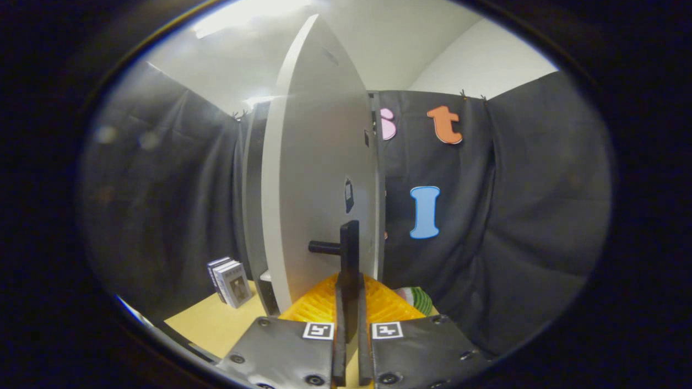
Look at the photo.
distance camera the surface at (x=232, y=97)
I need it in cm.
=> 172.9cm
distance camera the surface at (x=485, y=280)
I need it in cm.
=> 71.3cm
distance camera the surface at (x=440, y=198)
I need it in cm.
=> 86.4cm
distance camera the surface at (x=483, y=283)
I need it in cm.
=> 71.6cm
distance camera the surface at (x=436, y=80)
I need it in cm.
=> 131.6cm
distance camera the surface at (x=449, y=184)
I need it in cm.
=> 85.3cm
